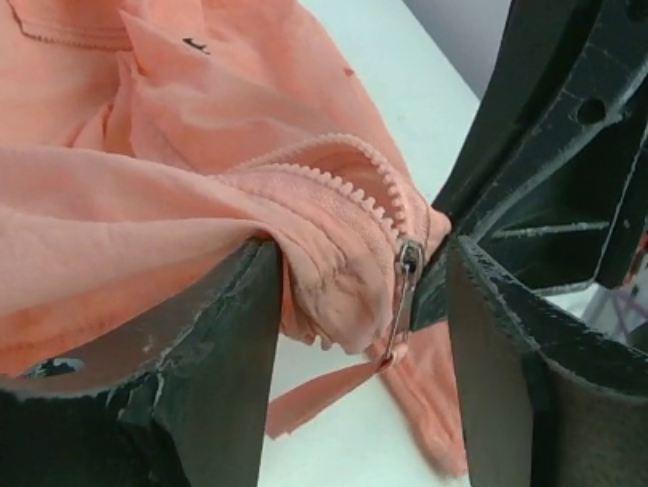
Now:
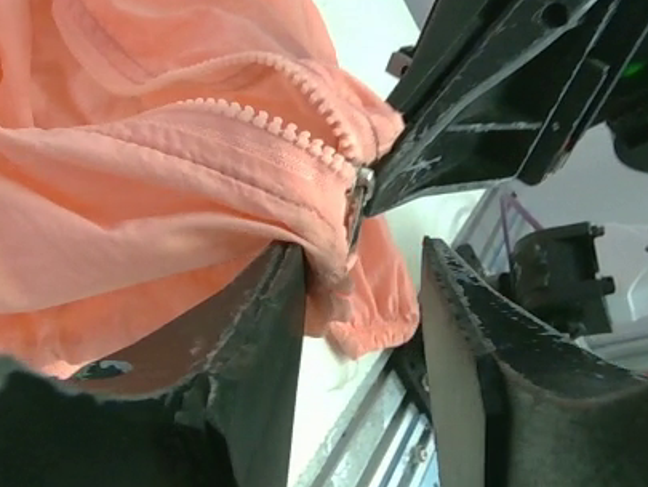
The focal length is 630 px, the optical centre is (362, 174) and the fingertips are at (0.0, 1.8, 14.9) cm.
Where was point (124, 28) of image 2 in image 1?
[189, 140]
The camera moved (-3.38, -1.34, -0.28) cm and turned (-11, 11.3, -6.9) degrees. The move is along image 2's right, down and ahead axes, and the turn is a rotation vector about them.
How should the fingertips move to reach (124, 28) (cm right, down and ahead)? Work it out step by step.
In image 1: (189, 140)
Lens distortion: small
With the camera's turn undone = (189, 140) rotated by (11, -11.3, 6.9) degrees = (51, -23)
Shift in x = 51 - 124 = -73 px
Pixels from centre = 51 - 362 = -311 px
Depth = (focal length * move right - pixels from centre * move ahead) / shift = (630 * (-3.38) - (-311) * (-0.28)) / (-73) = (-2129.4 - 87.08) / (-73) = -2216.48 / (-73) = 30.4 cm
Right of the camera = (x - centre x) * depth / focal length = (124 - 362) * 30.4 / 630 = -11.5 cm
Down from the camera = (y - centre y) * depth / focal length = (28 - 174) * 30.4 / 630 = -7.0 cm
From the fingertips = (right, down, depth) - fingertips = (-11.5, -7.0, 30.4) - (0.0, 1.8, 14.9) = (-11.5, -8.8, 15.5) cm
Between the fingers? no
